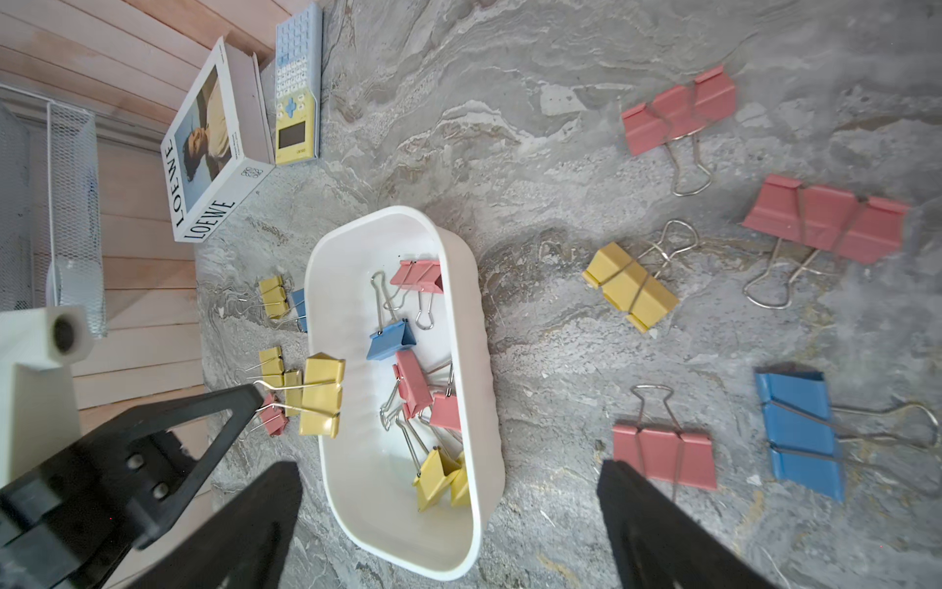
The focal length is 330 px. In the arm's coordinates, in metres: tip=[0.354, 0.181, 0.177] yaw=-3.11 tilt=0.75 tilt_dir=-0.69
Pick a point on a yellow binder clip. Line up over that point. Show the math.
Yellow binder clip: at (633, 289)
Where the gripper would land: (588, 370)
Error right in the picture: about 0.030 m
Error up in the picture: about 0.052 m
Picture right, in the arm's axes = (cos(yaw), sin(yaw)) = (cos(-3.11), sin(-3.11)) = (-1.000, -0.032)
Picture up, in the arm's axes = (-sin(yaw), cos(yaw)) = (0.032, -1.000)
Move = error right * picture right + error up * picture up = 0.030 * (-1.000, -0.032) + 0.052 * (0.032, -1.000) = (-0.028, -0.053) m
New position = tip + move = (0.354, 0.181) + (-0.028, -0.053) = (0.326, 0.128) m
Length of the move = sqrt((-0.028)^2 + (-0.053)^2) = 0.060 m
Already lined up (within 0.02 m)? 0.060 >= 0.02, so no
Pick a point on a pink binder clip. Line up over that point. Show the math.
Pink binder clip: at (685, 109)
Where the gripper would land: (588, 370)
Error right in the picture: about 0.056 m
Error up in the picture: about 0.143 m
Picture right, in the arm's axes = (cos(yaw), sin(yaw)) = (cos(-3.11), sin(-3.11)) = (-1.000, -0.032)
Picture up, in the arm's axes = (-sin(yaw), cos(yaw)) = (0.032, -1.000)
Move = error right * picture right + error up * picture up = 0.056 * (-1.000, -0.032) + 0.143 * (0.032, -1.000) = (-0.051, -0.145) m
New position = tip + move = (0.354, 0.181) + (-0.051, -0.145) = (0.303, 0.036) m
Length of the move = sqrt((-0.051)^2 + (-0.145)^2) = 0.154 m
Already lined up (within 0.02 m)? 0.154 >= 0.02, so no
